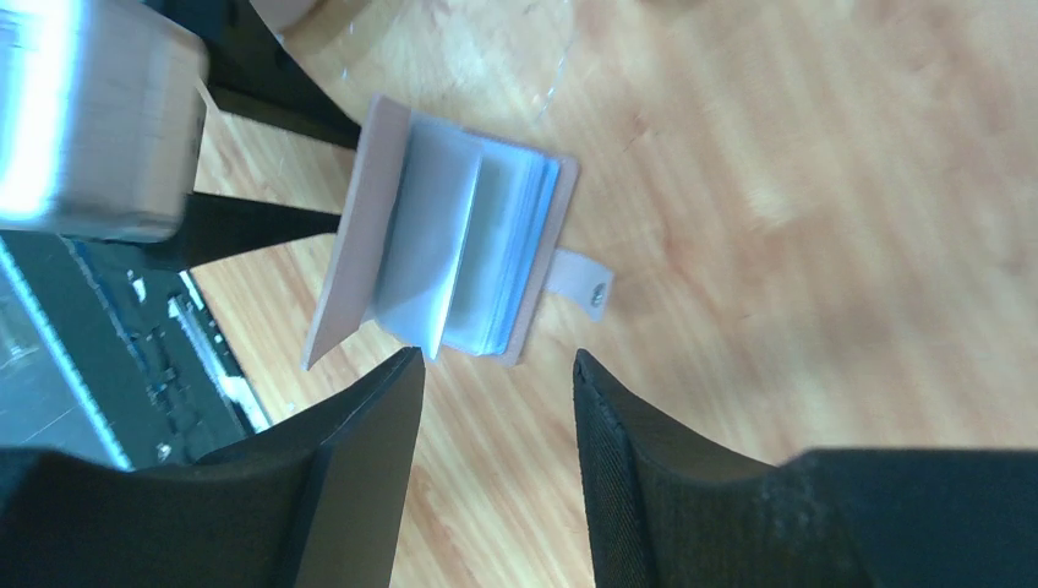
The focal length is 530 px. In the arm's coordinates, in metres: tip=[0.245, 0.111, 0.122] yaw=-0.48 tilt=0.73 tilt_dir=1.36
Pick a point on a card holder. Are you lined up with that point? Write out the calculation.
Card holder: at (448, 260)
Where the gripper would land, going straight down: (556, 293)
Gap right in the picture ≈ -0.043 m
Gap up in the picture ≈ 0.018 m
Picture right, in the arm's axes = (cos(yaw), sin(yaw)) = (cos(-0.48), sin(-0.48)) = (0.887, -0.462)
Picture up, in the arm's axes = (-sin(yaw), cos(yaw)) = (0.462, 0.887)
Move = gap right × picture right + gap up × picture up = -0.043 × (0.887, -0.462) + 0.018 × (0.462, 0.887) = (-0.030, 0.036) m
Goal = tip + move = (0.245, 0.111) + (-0.030, 0.036) = (0.215, 0.147) m
Length of the move = √((-0.030)² + 0.036²) = 0.047 m
Lined up (within 0.02 m)? 0.047 ≥ 0.02, so no
